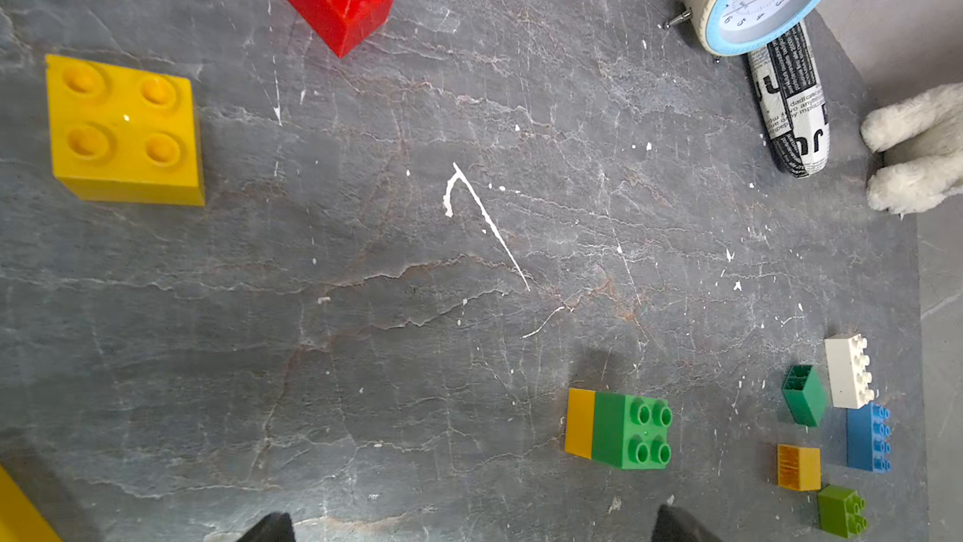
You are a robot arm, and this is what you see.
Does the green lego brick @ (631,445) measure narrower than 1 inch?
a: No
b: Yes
a
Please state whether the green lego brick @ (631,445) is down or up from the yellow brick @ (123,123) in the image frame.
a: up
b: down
b
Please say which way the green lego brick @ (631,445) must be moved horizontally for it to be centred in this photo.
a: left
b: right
a
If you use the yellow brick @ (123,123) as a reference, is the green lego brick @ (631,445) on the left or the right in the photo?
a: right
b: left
a
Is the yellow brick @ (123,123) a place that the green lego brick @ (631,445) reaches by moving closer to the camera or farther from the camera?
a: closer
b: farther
a
